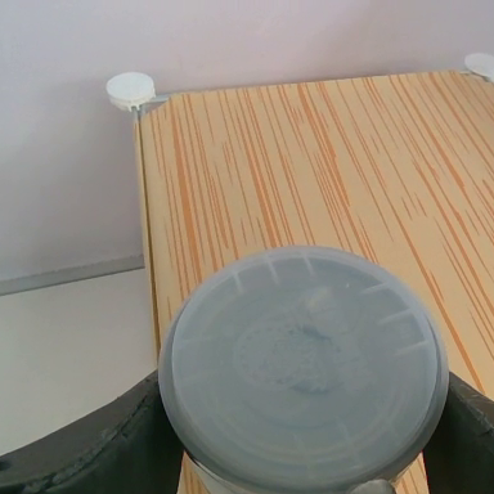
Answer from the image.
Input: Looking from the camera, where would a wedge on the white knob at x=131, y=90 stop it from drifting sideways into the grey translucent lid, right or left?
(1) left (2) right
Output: 2
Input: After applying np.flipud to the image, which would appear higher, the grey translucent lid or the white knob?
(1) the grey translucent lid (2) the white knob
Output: 1
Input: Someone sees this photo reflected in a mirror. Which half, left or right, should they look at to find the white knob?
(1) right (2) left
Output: 1
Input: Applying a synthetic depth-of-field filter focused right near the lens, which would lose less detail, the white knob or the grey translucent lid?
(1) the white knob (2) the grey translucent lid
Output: 2
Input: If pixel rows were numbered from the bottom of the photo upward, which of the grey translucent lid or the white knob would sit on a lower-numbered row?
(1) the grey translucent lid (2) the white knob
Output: 1
